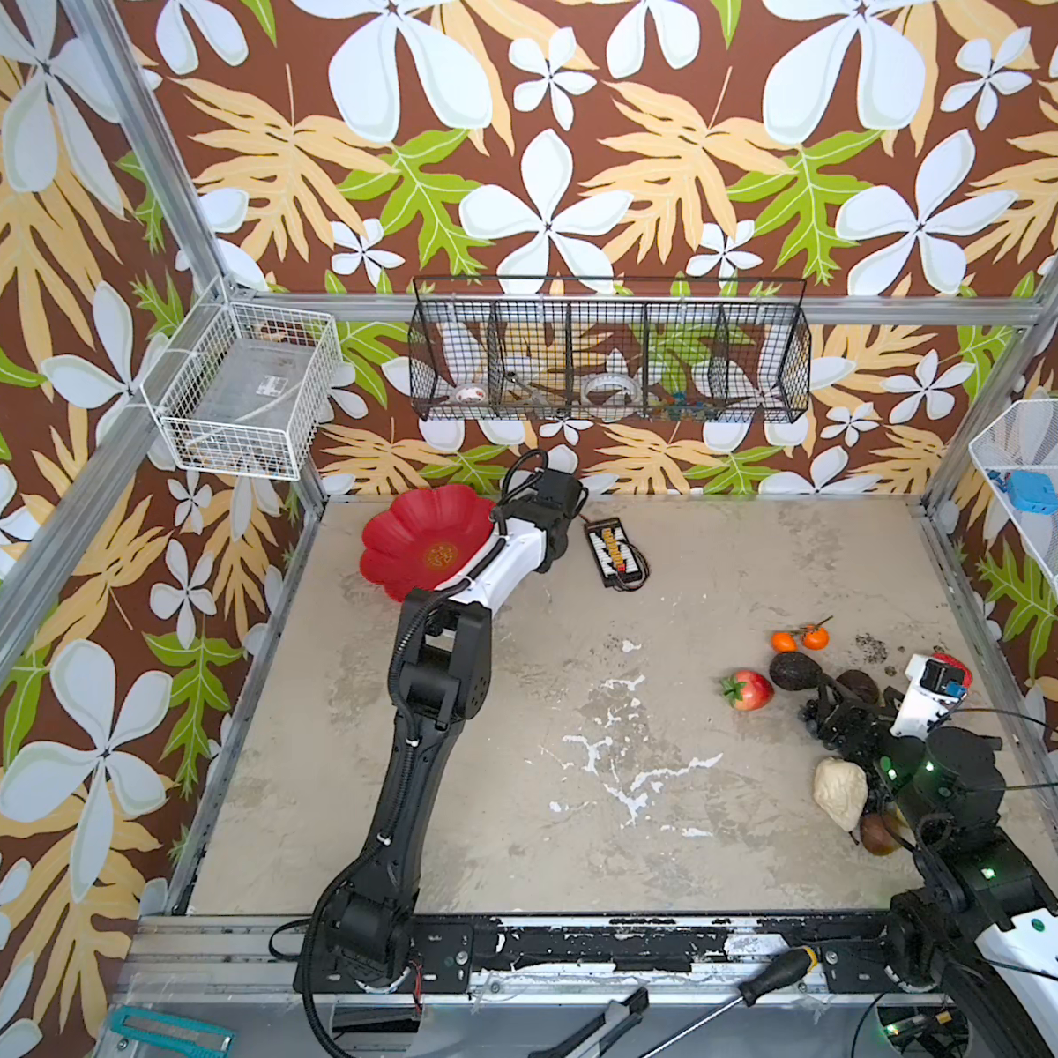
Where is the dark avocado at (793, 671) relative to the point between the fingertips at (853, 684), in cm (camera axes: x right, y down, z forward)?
-2.7, 0.8, 14.6
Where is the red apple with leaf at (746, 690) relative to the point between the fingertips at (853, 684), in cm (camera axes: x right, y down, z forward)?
-10.0, 3.4, 13.2
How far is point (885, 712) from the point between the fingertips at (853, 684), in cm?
9.4
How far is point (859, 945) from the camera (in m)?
0.76
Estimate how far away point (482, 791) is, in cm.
90.0
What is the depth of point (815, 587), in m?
1.10
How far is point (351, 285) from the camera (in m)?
0.93
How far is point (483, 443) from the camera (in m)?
1.16
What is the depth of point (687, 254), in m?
0.90
